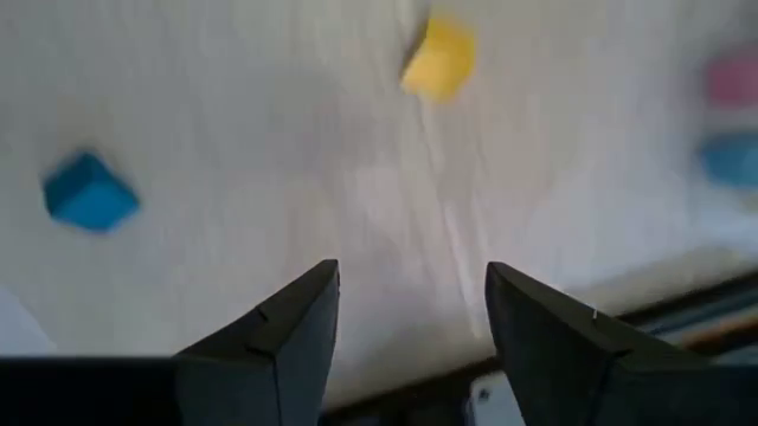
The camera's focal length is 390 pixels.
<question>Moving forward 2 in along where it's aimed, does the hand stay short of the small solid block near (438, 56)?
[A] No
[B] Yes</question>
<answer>[B]</answer>
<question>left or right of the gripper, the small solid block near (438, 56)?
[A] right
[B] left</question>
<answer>[A]</answer>
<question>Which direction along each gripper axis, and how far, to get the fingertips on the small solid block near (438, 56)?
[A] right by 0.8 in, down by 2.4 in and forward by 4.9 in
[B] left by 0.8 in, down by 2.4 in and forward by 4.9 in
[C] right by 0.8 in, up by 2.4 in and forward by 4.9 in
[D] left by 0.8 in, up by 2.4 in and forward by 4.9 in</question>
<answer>[C]</answer>
